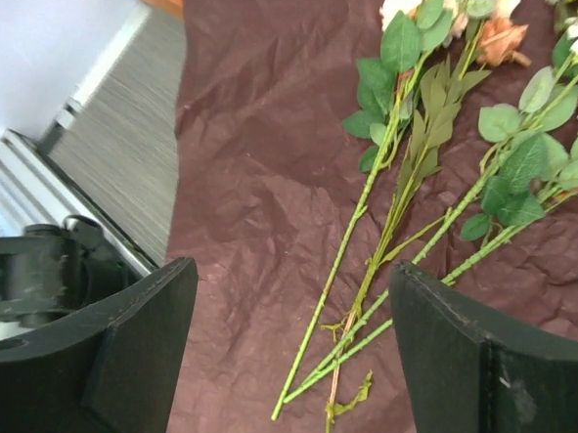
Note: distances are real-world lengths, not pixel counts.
the point at (283, 44) / the point at (377, 122) distance - 0.132 meters
lens-to-point at (514, 248) distance - 0.353 meters
further back: the point at (349, 394) or the point at (151, 9) - the point at (151, 9)
